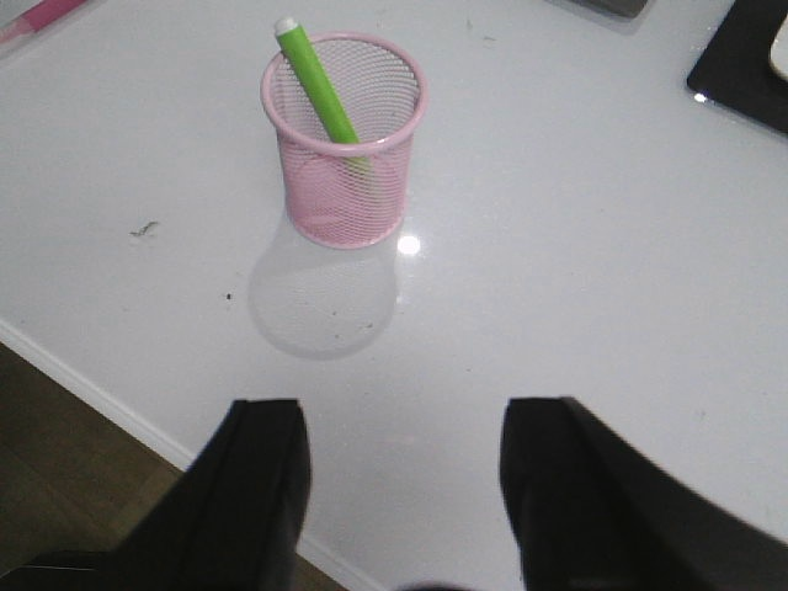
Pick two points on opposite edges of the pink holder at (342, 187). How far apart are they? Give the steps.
True size ≈ 12.6 cm
Edges: (329, 33), (378, 240)
Apparent size = √((378 - 329)² + (240 - 33)²) = 213 px
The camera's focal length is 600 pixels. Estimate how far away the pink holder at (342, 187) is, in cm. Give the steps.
Depth = focal length · true size / apparent size = 600 · 12.6 / 213 = 35.5 cm
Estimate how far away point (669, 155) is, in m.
0.45
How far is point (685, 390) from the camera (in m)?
0.36
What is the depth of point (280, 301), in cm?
37.3
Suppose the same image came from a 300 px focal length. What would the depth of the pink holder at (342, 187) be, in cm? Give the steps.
Depth = focal length · true size / apparent size = 300 · 12.6 / 213 = 17.7 cm
